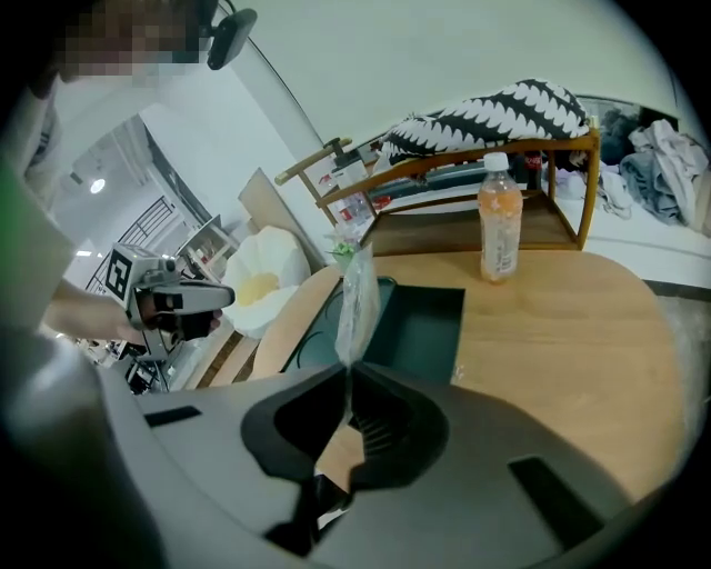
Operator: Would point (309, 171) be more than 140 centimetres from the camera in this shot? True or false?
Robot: False.
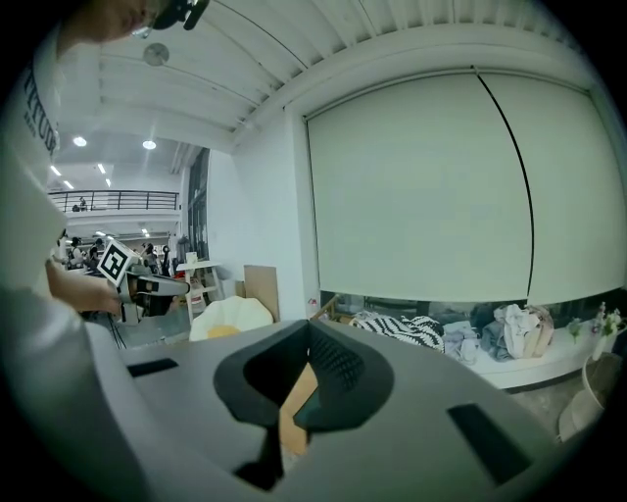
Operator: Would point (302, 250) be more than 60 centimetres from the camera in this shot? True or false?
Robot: True.
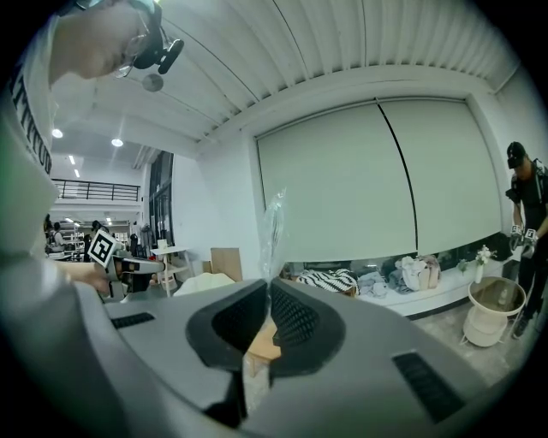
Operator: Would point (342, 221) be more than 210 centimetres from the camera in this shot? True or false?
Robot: False.
